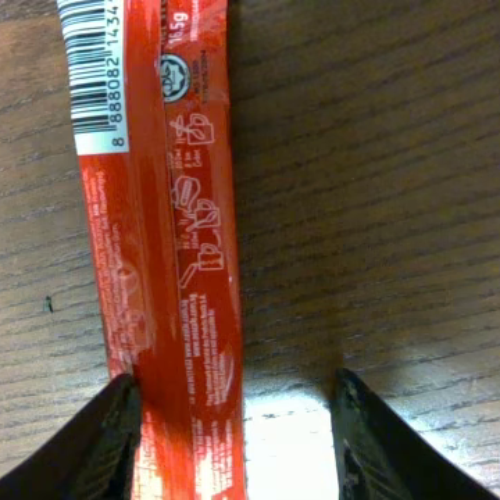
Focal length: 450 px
The approach depth from the fingertips to the thin red packet near <143, 46> is about 1.4 centimeters.
Horizontally, the thin red packet near <143, 46> is offset from the gripper to the left.
In the tool frame, the up-or-down offset from the tool line to the thin red packet near <143, 46> is 7.1 centimeters up.
